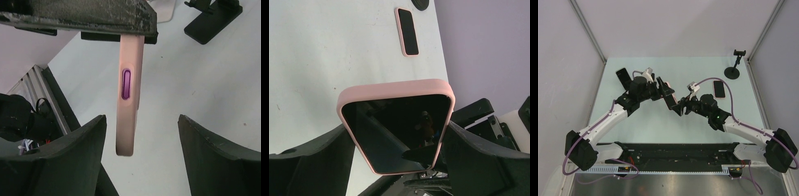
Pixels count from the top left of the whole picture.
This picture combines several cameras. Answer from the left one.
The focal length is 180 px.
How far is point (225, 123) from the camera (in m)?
0.303
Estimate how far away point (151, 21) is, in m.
0.098
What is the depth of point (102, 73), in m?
0.485
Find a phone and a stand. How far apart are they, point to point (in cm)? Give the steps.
Phone: at (129, 102), depth ≈ 11.0 cm
Stand: at (212, 12), depth ≈ 34.2 cm
Offset in the image plane ≈ 22.0 cm
Depth offset = 34.2 − 11.0 = 23.2 cm
Distance = √(offset in the image plane² + depth offset²) = √(22.0² + 23.2²) = 32.0 cm
